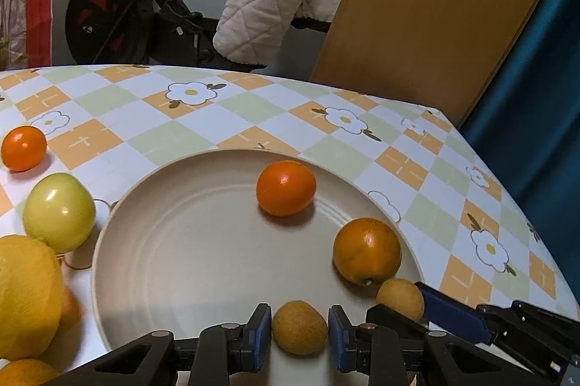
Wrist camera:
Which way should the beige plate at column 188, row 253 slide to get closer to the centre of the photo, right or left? right
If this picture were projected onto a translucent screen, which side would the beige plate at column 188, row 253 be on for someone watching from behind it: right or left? right
